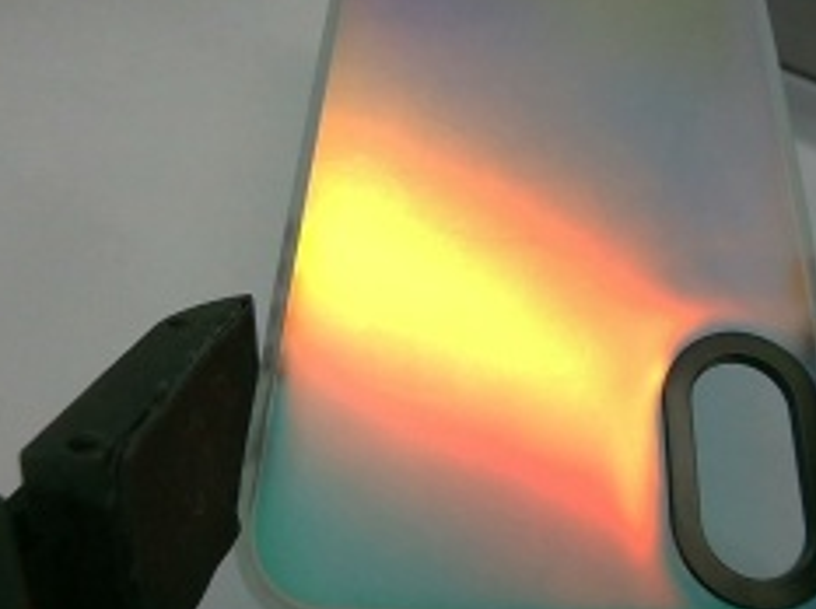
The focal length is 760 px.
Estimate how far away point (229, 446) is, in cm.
8.6
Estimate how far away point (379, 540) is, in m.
0.09
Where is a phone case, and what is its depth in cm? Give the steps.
Location: (548, 250)
Edges: (288, 257), (810, 257)
Size in pixels = 810 − 288 = 522 px
Actual size ≈ 7.5 cm
Distance from the camera = focal length × actual size / size in pixels = 760 × 7.5 / 522 = 10.9 cm
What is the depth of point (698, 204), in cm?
11.5
